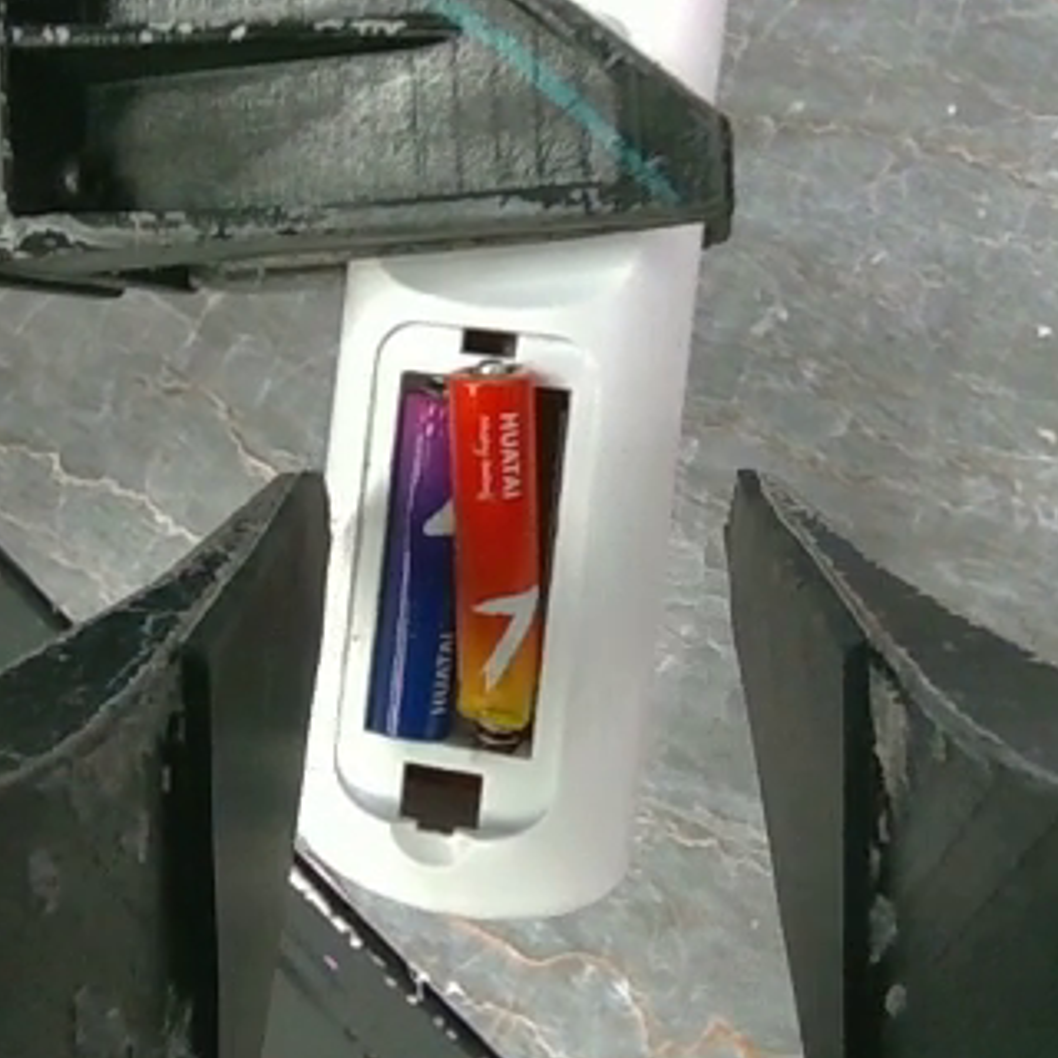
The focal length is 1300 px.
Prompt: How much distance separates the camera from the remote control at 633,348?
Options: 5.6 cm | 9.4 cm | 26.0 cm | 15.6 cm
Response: 15.6 cm

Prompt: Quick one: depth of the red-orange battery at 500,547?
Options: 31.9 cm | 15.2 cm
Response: 15.2 cm

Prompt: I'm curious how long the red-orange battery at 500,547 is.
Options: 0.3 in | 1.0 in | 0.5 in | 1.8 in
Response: 1.8 in

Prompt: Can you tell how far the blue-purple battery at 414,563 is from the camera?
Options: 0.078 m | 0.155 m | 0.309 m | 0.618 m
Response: 0.155 m

